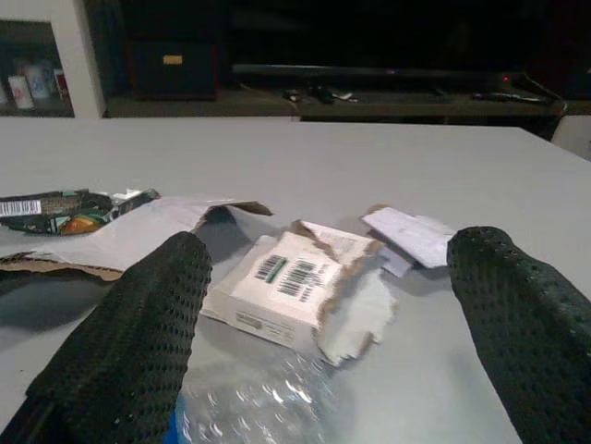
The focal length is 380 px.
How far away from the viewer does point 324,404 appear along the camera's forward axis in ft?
0.631

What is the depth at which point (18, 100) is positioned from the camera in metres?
0.971

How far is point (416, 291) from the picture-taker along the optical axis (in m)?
0.276

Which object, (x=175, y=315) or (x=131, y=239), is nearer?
(x=175, y=315)

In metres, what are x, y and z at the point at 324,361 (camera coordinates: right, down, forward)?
(0.015, 0.079, 0.210)

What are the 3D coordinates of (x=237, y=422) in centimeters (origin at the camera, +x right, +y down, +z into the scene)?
(-2.9, 9.9, 18.2)

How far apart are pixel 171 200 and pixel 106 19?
0.981 metres

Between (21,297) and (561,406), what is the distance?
29.9cm

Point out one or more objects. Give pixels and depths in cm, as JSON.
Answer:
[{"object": "torn box", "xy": [295, 288], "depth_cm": 22.1}, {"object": "wrapper", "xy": [65, 206], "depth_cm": 30.8}]

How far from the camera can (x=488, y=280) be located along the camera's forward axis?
81 millimetres

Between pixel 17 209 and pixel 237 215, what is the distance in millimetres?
177

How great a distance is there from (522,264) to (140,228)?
0.888 feet

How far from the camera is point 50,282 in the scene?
0.265 metres

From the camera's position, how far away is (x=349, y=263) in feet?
0.821

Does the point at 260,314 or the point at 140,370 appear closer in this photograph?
the point at 140,370

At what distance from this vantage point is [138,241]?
10.66 inches

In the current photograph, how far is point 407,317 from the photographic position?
0.831ft
